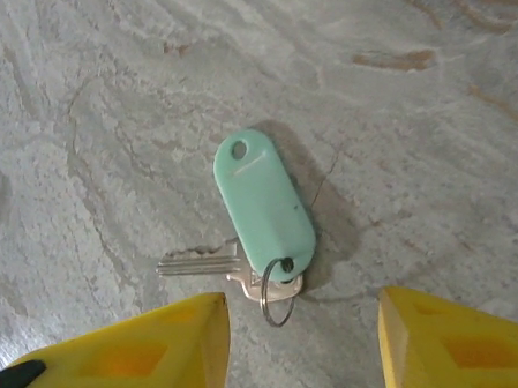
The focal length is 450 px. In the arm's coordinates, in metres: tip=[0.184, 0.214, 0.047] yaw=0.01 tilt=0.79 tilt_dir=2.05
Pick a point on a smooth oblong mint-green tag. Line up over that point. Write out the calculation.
Smooth oblong mint-green tag: pixel (268, 215)
Where the gripper would land: (353, 297)
Offset right in the picture ≈ -0.025 m
Offset up in the picture ≈ 0.023 m
Picture right, in the arm's axes = (cos(yaw), sin(yaw)) = (cos(0.01), sin(0.01)) = (1.000, 0.010)
Picture up, in the arm's axes = (-sin(yaw), cos(yaw)) = (-0.010, 1.000)
Move = offset right · picture right + offset up · picture up = -0.025 · (1.000, 0.010) + 0.023 · (-0.010, 1.000) = (-0.025, 0.023) m
Target = tip + move = (0.184, 0.214) + (-0.025, 0.023) = (0.159, 0.237) m
Length of the move = √((-0.025)² + 0.023²) = 0.034 m
Already lined up (within 0.02 m)? 0.034 ≥ 0.02, so no
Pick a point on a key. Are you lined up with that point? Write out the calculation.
Key: pixel (226, 261)
Where the gripper would land: (353, 297)
Offset right in the picture ≈ -0.041 m
Offset up in the picture ≈ 0.009 m
Picture right, in the arm's axes = (cos(yaw), sin(yaw)) = (cos(0.01), sin(0.01)) = (1.000, 0.010)
Picture up, in the arm's axes = (-sin(yaw), cos(yaw)) = (-0.010, 1.000)
Move = offset right · picture right + offset up · picture up = -0.041 · (1.000, 0.010) + 0.009 · (-0.010, 1.000) = (-0.041, 0.009) m
Target = tip + move = (0.184, 0.214) + (-0.041, 0.009) = (0.143, 0.223) m
Length of the move = √((-0.041)² + 0.009²) = 0.042 m
Lined up (within 0.02 m)? 0.042 ≥ 0.02, so no
